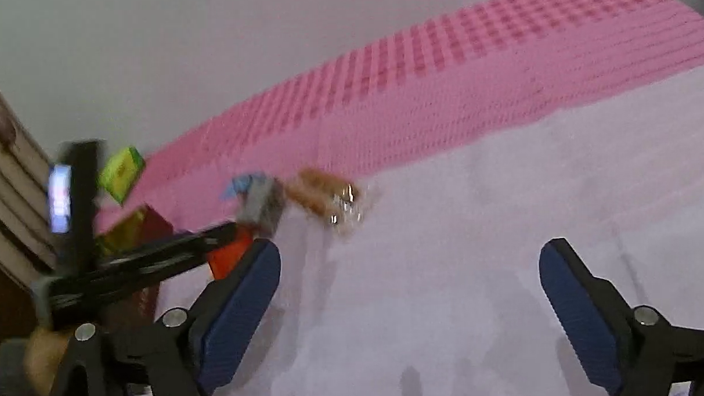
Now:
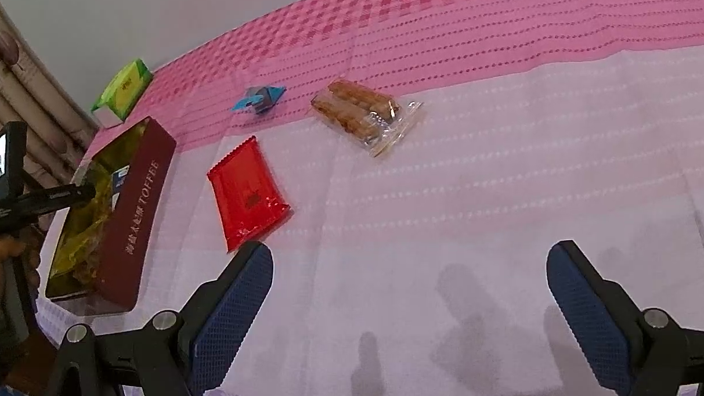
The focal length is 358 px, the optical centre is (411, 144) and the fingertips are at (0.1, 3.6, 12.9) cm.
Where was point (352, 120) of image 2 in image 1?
[319, 204]
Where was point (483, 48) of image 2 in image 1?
[430, 125]
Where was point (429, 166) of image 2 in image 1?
[385, 239]
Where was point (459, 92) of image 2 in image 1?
[409, 170]
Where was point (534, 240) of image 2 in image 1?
[477, 295]
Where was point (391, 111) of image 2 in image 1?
[351, 194]
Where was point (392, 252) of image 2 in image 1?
[360, 315]
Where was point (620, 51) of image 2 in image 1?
[554, 110]
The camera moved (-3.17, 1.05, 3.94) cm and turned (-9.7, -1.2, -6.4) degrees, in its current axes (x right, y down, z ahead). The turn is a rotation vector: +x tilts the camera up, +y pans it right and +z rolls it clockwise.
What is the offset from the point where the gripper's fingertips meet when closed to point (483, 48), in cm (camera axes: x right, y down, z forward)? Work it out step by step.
Match in image 1: (430, 125)
Lens distortion: too large to triangulate
Depth ≈ 30.4 cm
Right of the camera ≈ 6.4 cm
Down from the camera ≈ -8.5 cm
Offset = (right, down, depth) - fingertips = (6.4, -8.5, 30.4) - (0.1, 3.6, 12.9) = (6.3, -12.1, 17.5) cm
If I closed now, would that point be between the fingertips? no
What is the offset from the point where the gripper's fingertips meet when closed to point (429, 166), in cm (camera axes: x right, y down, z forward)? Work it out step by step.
Match in image 1: (385, 239)
Lens distortion: small
Corrected for the turn = (385, 239) rotated by (9.7, 1.2, 6.4) degrees = (386, 173)
Shift in x = 386 - 429 = -43 px
Pixels from centre = 386 - 411 = -25 px
Depth = (focal length · move right - pixels from centre · move ahead) / shift = (358 · (-3.17) - (-25) · 3.94) / (-43) = (-1134.86 - (-98.5)) / (-43) = -1036.36 / (-43) = 24.1 cm
Right of the camera = (x - centre x) · depth / focal length = (429 - 411) · 24.1 / 358 = 1.2 cm
Down from the camera = (y - centre y) · depth / focal length = (166 - 144) · 24.1 / 358 = 1.5 cm
Offset = (right, down, depth) - fingertips = (1.2, 1.5, 24.1) - (0.1, 3.6, 12.9) = (1.1, -2.1, 11.2) cm
If I closed now, would that point be between the fingertips? no
